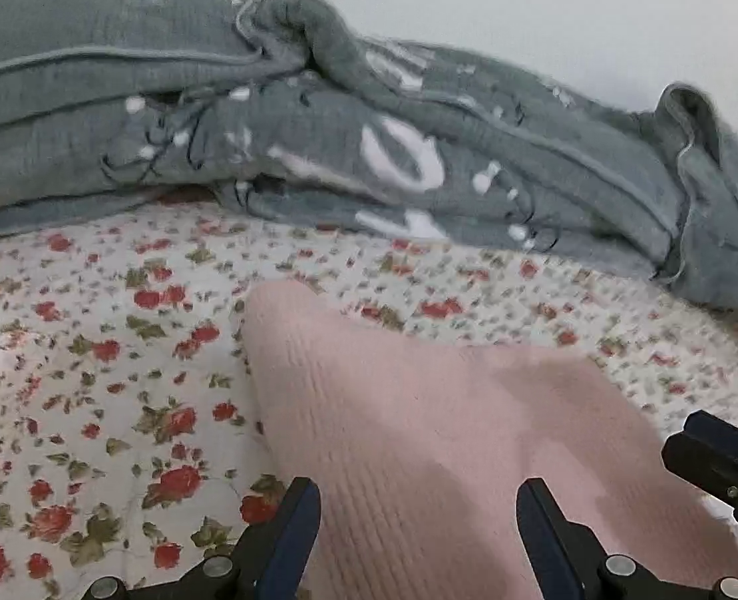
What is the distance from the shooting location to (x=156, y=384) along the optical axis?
0.22 m

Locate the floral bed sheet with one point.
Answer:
(59, 425)

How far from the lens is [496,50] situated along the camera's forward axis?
0.63 metres

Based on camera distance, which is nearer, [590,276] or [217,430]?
[217,430]

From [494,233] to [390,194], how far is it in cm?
13.1

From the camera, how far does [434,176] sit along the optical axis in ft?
1.32

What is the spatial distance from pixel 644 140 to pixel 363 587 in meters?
0.82

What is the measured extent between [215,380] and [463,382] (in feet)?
0.48

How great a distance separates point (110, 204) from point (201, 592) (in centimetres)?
41.8

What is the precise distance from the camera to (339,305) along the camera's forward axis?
321mm

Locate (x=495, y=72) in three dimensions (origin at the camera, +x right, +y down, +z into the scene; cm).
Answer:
(19.1, -39.0, 58.4)

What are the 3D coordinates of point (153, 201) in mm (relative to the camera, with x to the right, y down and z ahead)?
(-239, -119, 402)

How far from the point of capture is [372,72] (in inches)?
15.31

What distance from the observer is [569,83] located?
680 mm

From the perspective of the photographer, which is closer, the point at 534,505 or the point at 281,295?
the point at 534,505

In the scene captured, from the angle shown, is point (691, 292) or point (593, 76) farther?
point (593, 76)

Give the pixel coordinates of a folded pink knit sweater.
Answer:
(438,452)

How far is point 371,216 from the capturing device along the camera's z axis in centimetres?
41.1

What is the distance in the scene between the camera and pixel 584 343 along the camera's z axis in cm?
35.0
